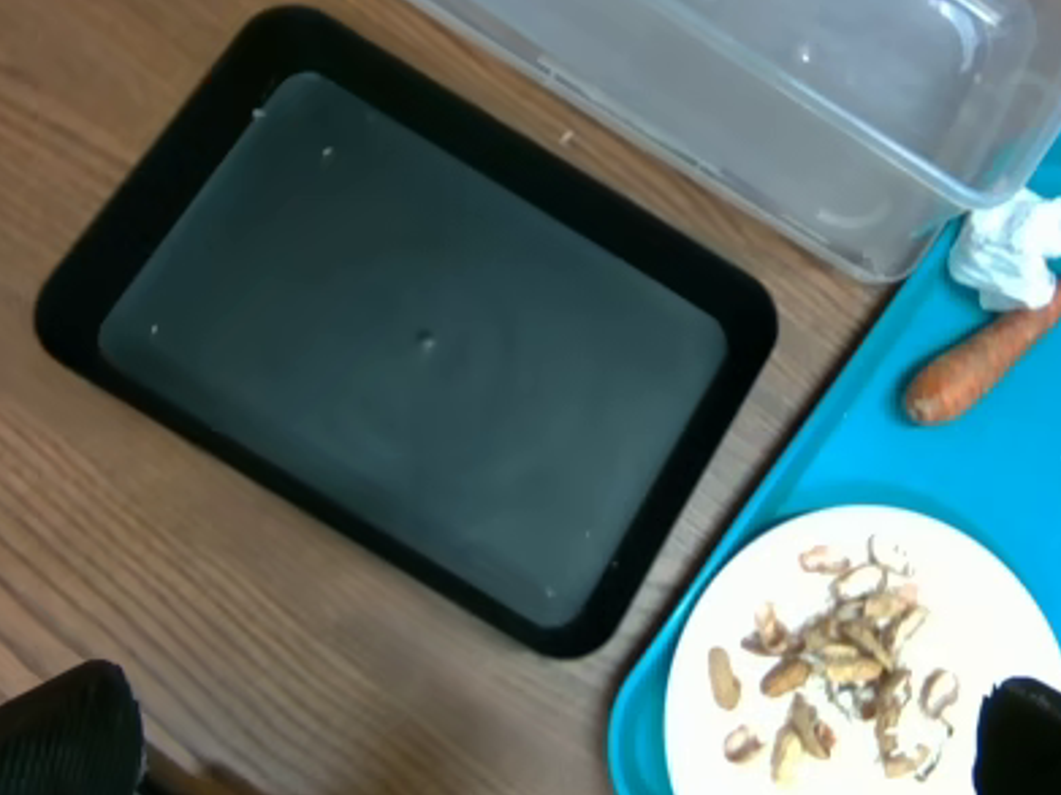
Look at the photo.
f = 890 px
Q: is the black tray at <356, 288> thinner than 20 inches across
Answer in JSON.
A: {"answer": true}
